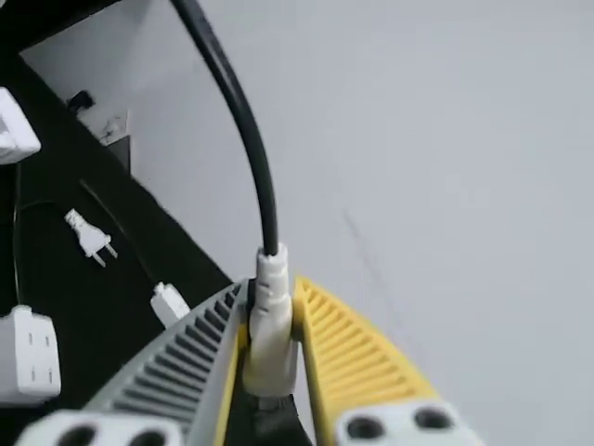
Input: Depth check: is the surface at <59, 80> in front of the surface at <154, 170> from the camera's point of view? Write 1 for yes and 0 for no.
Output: 0
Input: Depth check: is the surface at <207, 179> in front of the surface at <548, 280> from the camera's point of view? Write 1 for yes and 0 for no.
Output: 0
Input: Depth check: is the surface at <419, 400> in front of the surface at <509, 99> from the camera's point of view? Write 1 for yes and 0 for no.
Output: 1
